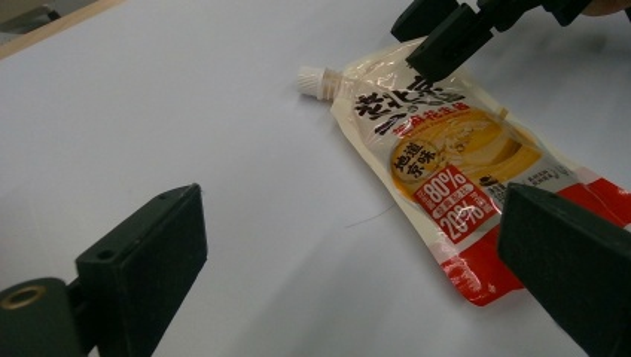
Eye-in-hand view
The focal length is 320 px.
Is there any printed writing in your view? Yes, on the packaging.
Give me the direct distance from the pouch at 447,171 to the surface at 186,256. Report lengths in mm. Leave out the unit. 116
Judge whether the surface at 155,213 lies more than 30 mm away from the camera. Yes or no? yes
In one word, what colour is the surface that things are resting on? White
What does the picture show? A red and cream squeeze pouch with a white cap and Chinese writing lies on a pale surface, with black gripper parts around it.
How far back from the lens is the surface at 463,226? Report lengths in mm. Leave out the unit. 135
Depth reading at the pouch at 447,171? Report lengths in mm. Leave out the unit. 148
